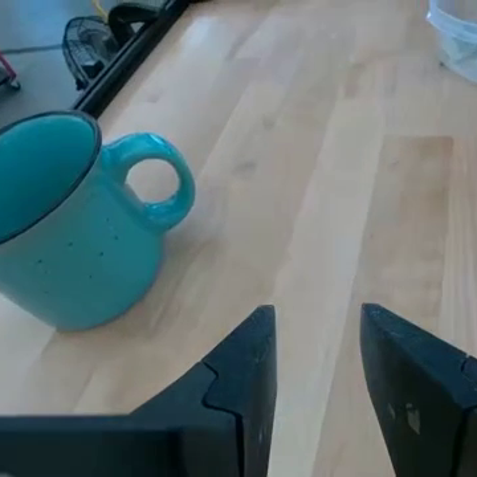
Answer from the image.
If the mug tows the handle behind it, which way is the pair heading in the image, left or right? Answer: left
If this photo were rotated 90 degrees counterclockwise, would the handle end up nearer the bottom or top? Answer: bottom
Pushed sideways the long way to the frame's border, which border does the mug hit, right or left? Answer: right
